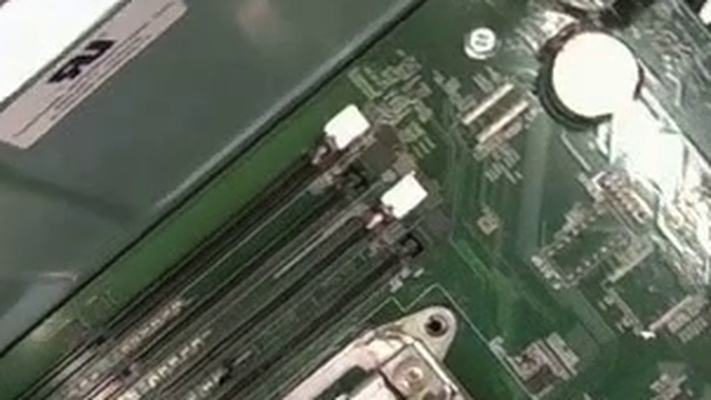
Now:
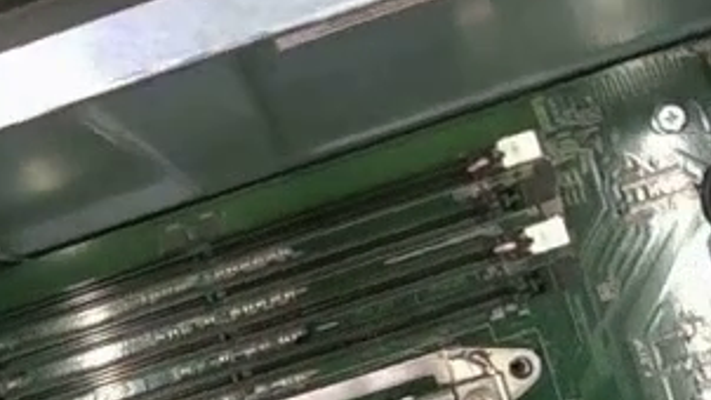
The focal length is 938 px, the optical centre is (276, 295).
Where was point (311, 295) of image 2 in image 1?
[216, 334]
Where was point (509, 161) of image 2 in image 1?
[342, 141]
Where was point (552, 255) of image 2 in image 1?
[419, 212]
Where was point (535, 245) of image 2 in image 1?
[396, 210]
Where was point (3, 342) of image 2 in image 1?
out of view
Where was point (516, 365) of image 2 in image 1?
[432, 325]
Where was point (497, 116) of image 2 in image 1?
[323, 101]
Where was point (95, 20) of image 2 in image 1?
out of view
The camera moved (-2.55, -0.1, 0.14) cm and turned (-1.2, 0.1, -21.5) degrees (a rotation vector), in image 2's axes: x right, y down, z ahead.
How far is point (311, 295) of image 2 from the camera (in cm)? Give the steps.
In image 1: (216, 334)
Lens distortion: small
Without the rotation = (216, 334) rotated by (1.2, -0.1, 21.5) degrees = (208, 290)
Shift in x = 208 - 311 = -103 px
Pixels from centre = 208 - 276 = -68 px
Depth = (focal length * move right - pixels from centre * move ahead) / shift = (938 * (-2.55) - (-68) * 0.14) / (-103) = (-2391.9 - (-9.52)) / (-103) = -2382.38 / (-103) = 23.1 cm
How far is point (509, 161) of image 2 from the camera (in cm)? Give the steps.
In image 1: (342, 141)
Lens distortion: small
Without the rotation = (342, 141) rotated by (1.2, -0.1, 21.5) degrees = (396, 156)
Shift in x = 396 - 509 = -113 px
Pixels from centre = 396 - 276 = 120 px
Depth = (focal length * move right - pixels from centre * move ahead) / shift = (938 * (-2.55) - 120 * 0.14) / (-113) = (-2391.9 - 16.8) / (-113) = -2408.7 / (-113) = 21.3 cm
